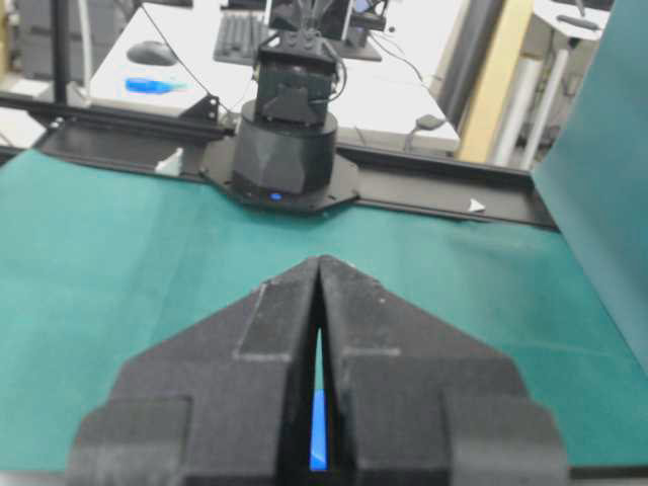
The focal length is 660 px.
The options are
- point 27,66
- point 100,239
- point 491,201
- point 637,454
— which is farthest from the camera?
point 27,66

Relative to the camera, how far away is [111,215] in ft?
2.062

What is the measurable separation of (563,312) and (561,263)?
9.5 cm

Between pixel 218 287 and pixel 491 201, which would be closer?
pixel 218 287

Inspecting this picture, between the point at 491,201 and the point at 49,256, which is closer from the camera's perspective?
the point at 49,256

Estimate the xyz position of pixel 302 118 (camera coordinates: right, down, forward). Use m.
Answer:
(-0.017, -0.128, 0.630)

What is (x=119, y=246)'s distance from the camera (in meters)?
0.583

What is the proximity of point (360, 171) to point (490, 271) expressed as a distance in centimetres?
24.6

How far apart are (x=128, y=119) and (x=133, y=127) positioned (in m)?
0.011

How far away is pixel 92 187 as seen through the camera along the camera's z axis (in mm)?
674

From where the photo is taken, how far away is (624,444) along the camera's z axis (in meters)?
0.451

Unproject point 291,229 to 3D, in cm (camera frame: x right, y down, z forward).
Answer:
(-2.8, -2.3, 65.2)

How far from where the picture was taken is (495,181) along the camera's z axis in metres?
0.838

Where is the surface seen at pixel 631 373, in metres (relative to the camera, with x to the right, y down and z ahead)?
(0.247, 0.096, 0.522)

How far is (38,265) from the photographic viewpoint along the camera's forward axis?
0.540 metres

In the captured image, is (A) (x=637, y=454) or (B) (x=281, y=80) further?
(B) (x=281, y=80)

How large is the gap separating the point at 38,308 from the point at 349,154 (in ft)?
1.497

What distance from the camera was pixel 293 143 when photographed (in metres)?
0.636

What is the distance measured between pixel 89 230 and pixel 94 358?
182 mm

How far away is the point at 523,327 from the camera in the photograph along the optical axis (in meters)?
0.558

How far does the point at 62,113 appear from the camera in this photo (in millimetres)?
822

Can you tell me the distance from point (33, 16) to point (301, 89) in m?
2.385

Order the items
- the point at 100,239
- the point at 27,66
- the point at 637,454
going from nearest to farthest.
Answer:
the point at 637,454
the point at 100,239
the point at 27,66
